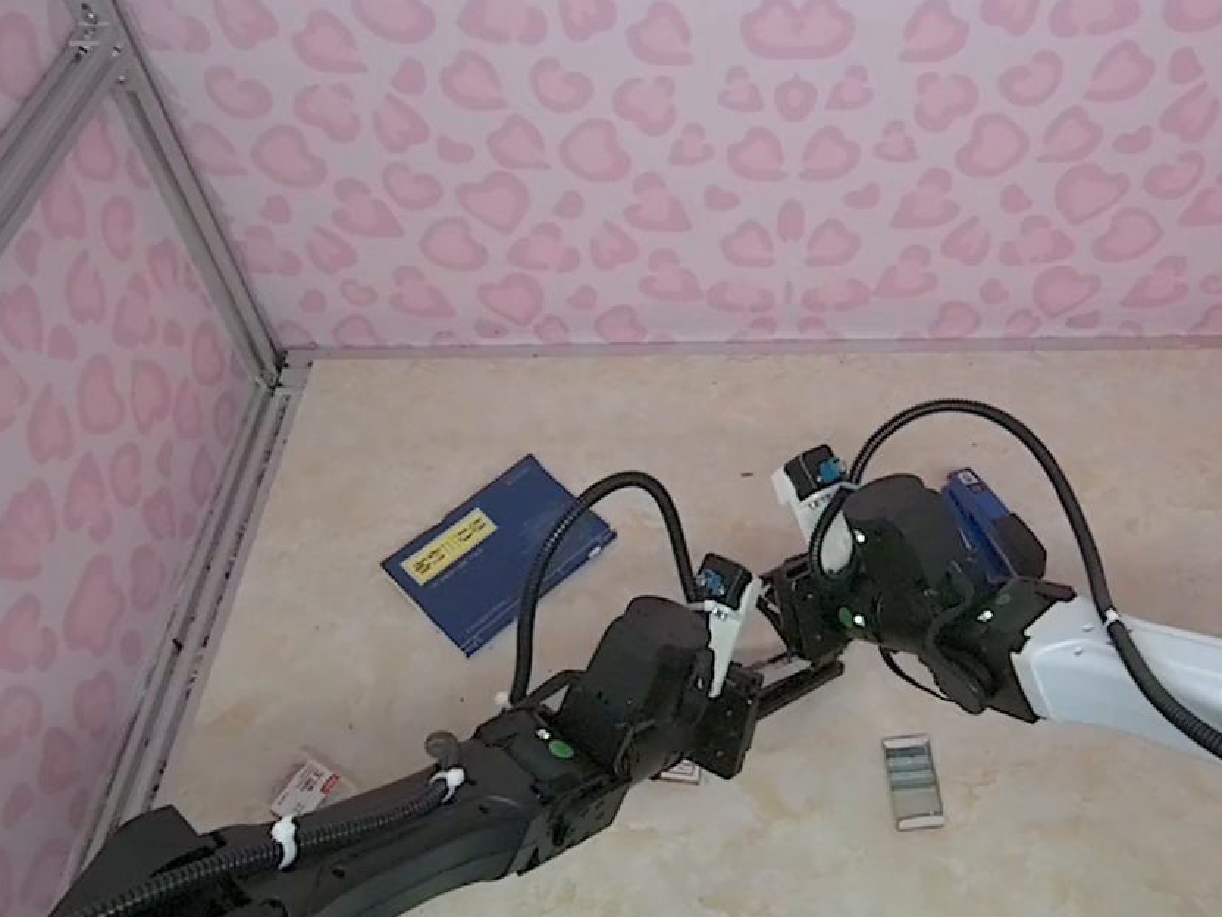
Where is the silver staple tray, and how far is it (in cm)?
(911, 772), 91.5 cm
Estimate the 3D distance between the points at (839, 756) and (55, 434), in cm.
70.5
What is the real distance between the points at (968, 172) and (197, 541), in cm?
86.7
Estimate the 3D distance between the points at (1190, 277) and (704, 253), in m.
0.533
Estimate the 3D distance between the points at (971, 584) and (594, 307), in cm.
64.1
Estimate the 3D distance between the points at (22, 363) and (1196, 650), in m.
0.867
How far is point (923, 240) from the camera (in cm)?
115.8
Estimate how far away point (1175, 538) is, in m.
1.074
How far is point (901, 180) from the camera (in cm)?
110.1
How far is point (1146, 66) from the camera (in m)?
1.015
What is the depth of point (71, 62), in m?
0.893
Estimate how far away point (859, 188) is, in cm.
110.9
